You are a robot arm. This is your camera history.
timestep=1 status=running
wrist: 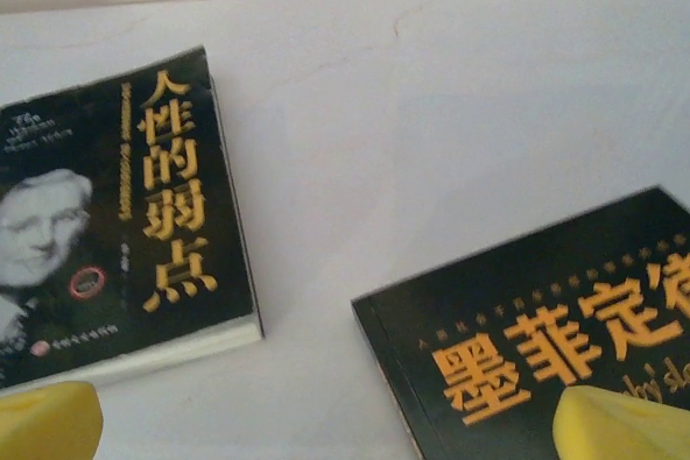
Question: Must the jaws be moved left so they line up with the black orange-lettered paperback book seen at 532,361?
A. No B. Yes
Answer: A

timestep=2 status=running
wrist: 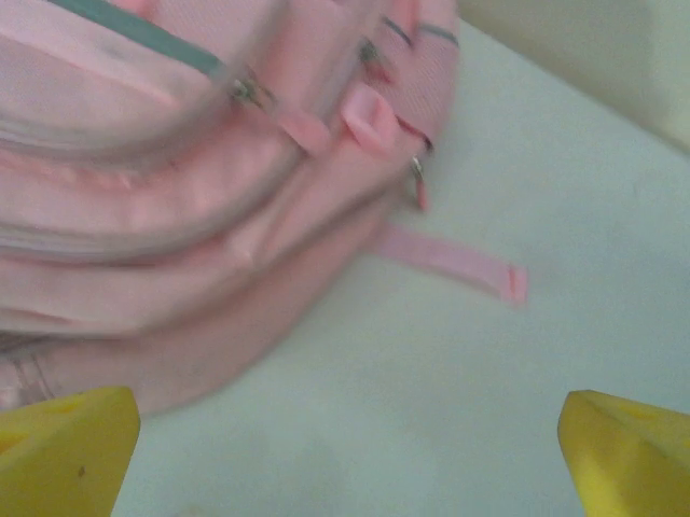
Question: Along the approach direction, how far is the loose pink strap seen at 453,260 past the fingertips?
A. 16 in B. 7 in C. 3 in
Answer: B

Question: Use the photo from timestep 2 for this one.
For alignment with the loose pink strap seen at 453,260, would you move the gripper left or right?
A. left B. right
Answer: B

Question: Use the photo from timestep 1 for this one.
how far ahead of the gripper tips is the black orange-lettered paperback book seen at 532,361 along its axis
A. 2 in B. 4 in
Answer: A

